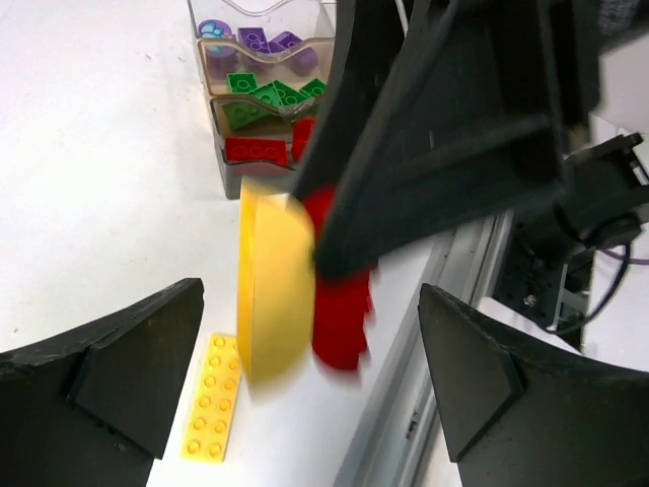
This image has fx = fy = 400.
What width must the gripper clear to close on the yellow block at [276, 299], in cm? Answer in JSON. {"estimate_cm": 2.2}
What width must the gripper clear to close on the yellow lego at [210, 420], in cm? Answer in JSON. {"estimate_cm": 3.2}
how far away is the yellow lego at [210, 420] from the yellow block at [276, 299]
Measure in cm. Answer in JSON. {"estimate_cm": 23.7}
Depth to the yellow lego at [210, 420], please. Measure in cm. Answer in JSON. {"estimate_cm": 30.8}
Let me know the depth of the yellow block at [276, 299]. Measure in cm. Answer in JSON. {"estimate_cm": 11.7}
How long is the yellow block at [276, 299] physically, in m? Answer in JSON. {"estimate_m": 0.054}
